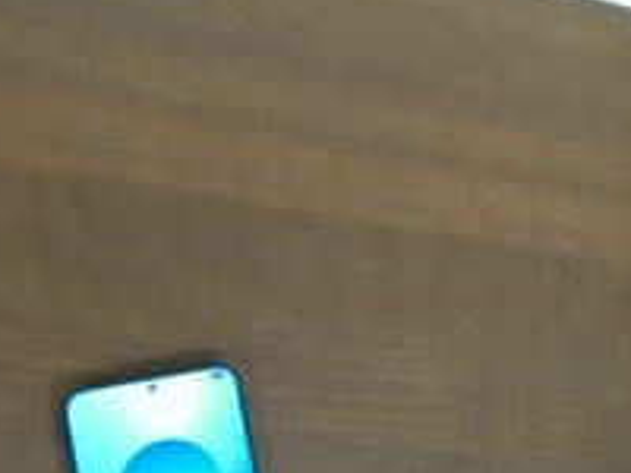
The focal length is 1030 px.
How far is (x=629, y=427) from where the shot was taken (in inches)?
20.29

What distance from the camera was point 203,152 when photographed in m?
0.482

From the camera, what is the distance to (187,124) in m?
0.483

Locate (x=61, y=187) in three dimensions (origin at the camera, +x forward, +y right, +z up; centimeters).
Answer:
(45.9, -10.9, 2.1)

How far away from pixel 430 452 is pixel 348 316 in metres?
0.075

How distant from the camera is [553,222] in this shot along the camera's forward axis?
20.85 inches

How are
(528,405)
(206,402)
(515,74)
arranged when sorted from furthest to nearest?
(515,74)
(528,405)
(206,402)

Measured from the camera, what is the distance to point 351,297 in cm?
48.7

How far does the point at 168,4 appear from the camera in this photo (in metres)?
0.494

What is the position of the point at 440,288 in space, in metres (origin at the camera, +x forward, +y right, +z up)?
(0.501, 0.062, -0.026)

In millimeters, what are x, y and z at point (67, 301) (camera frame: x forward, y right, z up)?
(448, -104, -28)

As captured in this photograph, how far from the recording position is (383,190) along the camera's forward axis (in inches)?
19.87

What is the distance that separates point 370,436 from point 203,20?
211 millimetres

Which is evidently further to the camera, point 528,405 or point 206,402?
point 528,405

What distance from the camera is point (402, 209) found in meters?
0.505

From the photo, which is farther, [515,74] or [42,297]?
[515,74]

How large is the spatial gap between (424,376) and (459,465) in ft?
0.149

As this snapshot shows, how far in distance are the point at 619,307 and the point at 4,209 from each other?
307 millimetres

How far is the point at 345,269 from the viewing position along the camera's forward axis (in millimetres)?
489

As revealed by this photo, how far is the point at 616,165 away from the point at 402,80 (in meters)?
0.129

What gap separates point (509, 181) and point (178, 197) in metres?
0.171

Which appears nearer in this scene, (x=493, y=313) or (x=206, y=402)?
(x=206, y=402)

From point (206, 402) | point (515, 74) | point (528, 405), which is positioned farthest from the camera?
point (515, 74)
